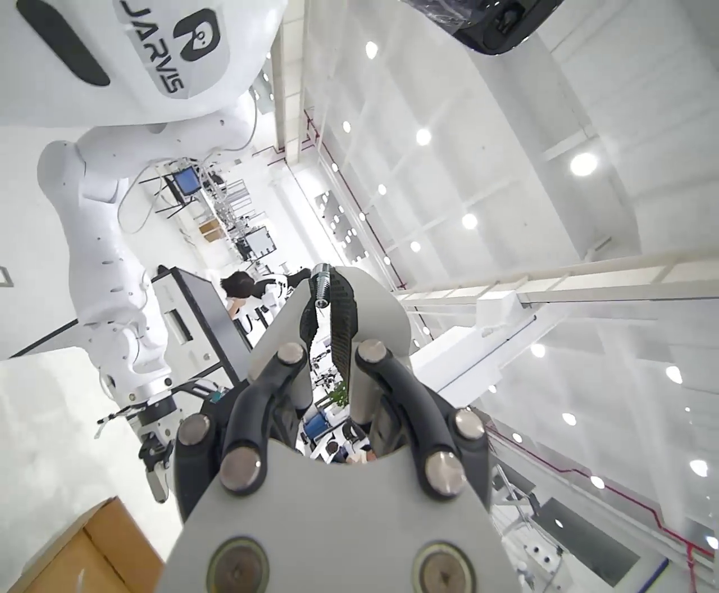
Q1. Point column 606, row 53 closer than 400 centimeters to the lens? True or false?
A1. true

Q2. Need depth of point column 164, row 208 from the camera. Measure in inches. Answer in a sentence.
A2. Relative to the camera, point column 164, row 208 sits at a depth of 181.2 inches.

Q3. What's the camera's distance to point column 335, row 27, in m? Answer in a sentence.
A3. Point column 335, row 27 sits 3.662 meters from the camera.

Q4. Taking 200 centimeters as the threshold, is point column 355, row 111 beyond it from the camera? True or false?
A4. true

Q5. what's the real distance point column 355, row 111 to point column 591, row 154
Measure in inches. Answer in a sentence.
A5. Going straight from point column 355, row 111 to point column 591, row 154 covers 135.5 inches.

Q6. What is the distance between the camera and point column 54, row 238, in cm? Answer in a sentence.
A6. The camera sees point column 54, row 238 at a depth of 199.3 centimeters.

